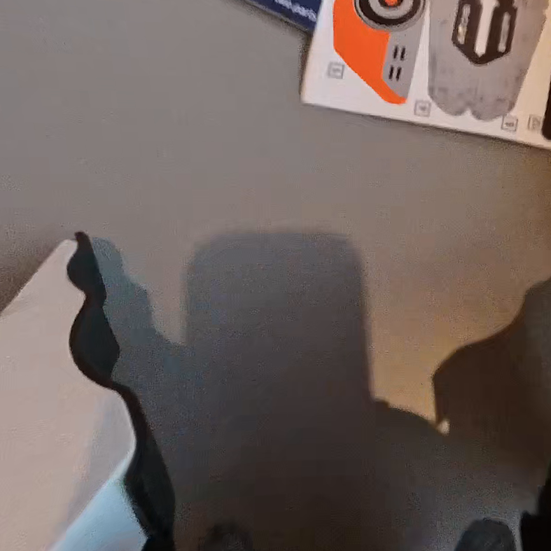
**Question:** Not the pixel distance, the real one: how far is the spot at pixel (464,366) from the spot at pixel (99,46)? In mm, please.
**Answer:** about 145 millimetres

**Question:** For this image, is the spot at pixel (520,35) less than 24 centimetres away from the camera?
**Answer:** yes

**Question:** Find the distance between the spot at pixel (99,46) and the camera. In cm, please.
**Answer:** about 16.8 centimetres

